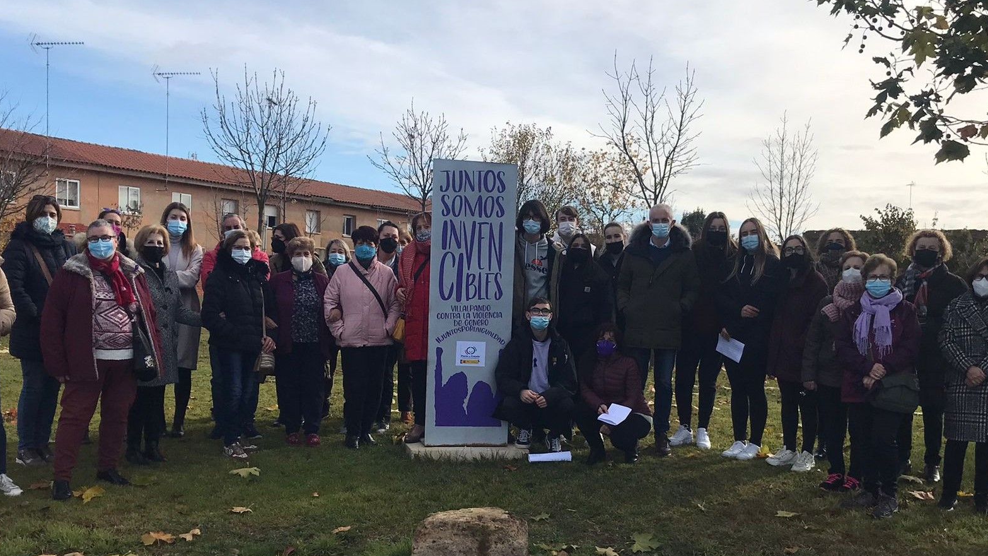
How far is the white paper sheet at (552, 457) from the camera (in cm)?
702.3
